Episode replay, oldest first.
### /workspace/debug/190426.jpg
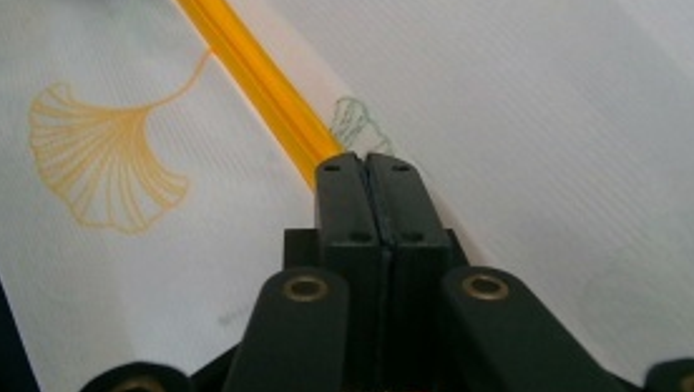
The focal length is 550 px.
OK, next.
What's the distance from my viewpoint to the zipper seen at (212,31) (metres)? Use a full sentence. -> The camera's distance to the zipper seen at (212,31) comes out to 0.157 m.
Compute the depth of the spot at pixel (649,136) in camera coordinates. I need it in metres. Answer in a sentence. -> The spot at pixel (649,136) appears at a camera distance of 0.129 m.
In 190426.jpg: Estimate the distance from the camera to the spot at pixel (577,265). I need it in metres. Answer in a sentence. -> The scene depth at the spot at pixel (577,265) is 0.122 m.
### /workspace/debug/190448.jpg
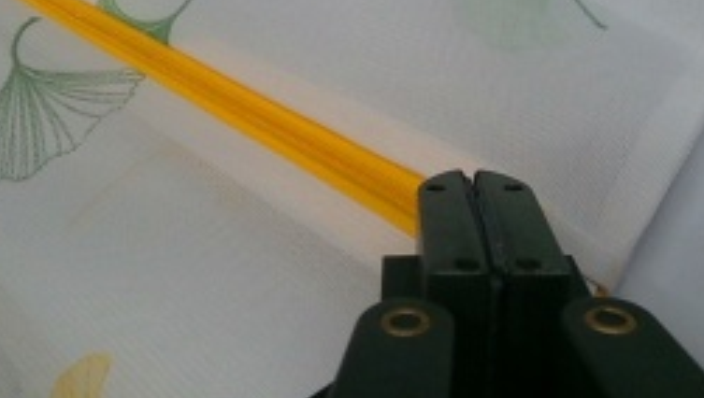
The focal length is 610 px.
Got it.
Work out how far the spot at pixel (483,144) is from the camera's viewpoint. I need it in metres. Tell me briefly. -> The spot at pixel (483,144) sits 0.145 m from the camera.
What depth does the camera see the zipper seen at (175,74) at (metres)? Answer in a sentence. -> Along the camera's viewing axis, the zipper seen at (175,74) is 0.183 m out.
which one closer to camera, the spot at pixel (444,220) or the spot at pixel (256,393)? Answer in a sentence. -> The nearer to the camera, of the spot at pixel (444,220) and the spot at pixel (256,393), is the spot at pixel (444,220).
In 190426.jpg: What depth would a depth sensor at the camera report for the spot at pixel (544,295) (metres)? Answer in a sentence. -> The estimated depth of the spot at pixel (544,295) from the camera is 0.122 m.
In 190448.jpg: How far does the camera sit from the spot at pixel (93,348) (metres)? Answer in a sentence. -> The spot at pixel (93,348) is at a depth of 0.143 m.
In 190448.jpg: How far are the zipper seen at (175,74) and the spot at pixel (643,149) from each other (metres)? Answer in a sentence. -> From the zipper seen at (175,74) to the spot at pixel (643,149) it is 0.131 m.
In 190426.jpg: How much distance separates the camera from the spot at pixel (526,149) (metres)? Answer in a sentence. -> The estimated depth of the spot at pixel (526,149) from the camera is 0.132 m.
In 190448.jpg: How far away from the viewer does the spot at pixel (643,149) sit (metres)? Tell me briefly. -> The spot at pixel (643,149) sits 0.133 m from the camera.
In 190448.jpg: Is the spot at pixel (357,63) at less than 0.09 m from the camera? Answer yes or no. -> no
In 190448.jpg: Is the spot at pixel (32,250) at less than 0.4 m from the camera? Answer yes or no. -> yes
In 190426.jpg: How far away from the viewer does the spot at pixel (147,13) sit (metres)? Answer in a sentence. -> The spot at pixel (147,13) lies at roughly 0.165 m from the camera.
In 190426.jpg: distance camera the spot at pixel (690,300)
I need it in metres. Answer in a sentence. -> The scene depth at the spot at pixel (690,300) is 0.117 m.
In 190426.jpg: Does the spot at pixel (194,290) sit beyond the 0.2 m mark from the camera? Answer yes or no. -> no
